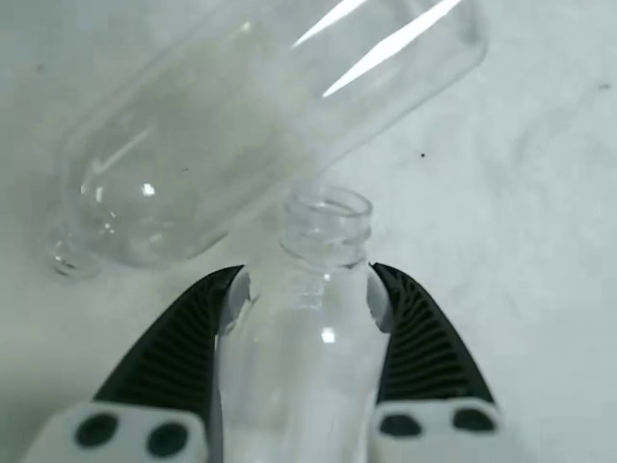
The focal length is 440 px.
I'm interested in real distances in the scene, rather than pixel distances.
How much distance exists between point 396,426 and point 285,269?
7.2 centimetres

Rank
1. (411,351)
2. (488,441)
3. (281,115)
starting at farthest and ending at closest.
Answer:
(281,115) → (411,351) → (488,441)

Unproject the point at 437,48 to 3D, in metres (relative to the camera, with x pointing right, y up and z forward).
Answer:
(0.036, 0.048, 0.119)

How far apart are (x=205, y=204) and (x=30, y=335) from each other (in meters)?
0.08

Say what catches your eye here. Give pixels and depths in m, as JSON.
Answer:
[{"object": "uncapped bottle", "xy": [326, 227], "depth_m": 0.136}]

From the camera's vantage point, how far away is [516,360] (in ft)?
0.51

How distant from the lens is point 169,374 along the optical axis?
8.9 cm

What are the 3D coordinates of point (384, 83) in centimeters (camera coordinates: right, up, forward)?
(2.3, 3.9, 12.2)

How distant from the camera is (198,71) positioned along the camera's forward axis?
0.400 ft

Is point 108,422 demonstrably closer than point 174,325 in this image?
Yes

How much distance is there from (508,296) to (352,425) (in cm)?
7.1

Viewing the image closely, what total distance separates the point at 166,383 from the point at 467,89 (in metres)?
0.11

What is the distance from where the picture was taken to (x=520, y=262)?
142 mm

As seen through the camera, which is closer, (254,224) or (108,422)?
(108,422)

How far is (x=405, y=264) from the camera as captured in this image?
0.467 feet

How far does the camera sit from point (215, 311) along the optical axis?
111mm

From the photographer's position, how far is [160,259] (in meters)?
0.14

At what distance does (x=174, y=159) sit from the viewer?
5.13 inches
